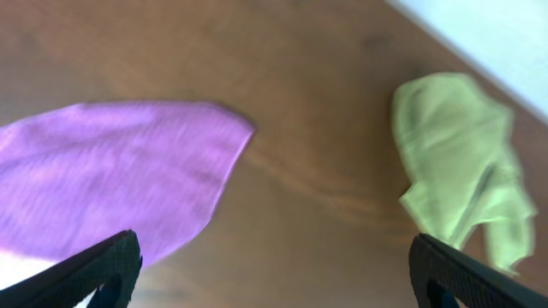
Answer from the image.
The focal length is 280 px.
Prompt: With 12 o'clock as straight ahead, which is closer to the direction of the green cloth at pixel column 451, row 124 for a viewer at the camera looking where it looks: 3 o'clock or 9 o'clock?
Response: 3 o'clock

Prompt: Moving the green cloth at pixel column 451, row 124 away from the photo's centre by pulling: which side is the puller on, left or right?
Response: right

